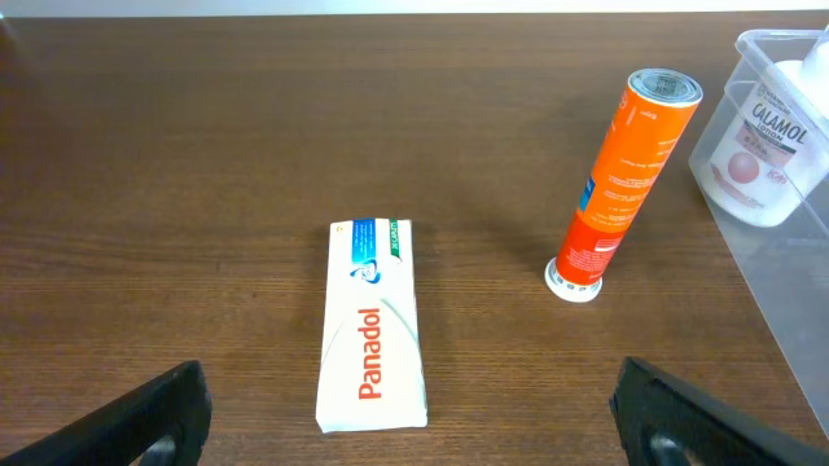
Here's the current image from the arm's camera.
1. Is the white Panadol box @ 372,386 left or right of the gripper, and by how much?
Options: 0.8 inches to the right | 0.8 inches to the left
0.8 inches to the left
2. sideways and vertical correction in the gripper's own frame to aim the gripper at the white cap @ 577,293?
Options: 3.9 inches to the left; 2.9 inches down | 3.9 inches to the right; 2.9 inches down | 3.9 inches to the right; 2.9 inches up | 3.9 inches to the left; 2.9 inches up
3.9 inches to the right; 2.9 inches down
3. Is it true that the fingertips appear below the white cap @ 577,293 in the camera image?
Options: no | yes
yes
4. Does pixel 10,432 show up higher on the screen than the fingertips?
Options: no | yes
no
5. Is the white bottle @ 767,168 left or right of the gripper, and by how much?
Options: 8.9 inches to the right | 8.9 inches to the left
8.9 inches to the right
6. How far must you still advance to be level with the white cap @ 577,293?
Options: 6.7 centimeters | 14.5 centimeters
14.5 centimeters
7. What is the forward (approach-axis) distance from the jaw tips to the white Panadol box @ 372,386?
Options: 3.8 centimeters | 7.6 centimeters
7.6 centimeters
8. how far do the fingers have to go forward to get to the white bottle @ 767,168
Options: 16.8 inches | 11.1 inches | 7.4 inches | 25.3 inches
7.4 inches
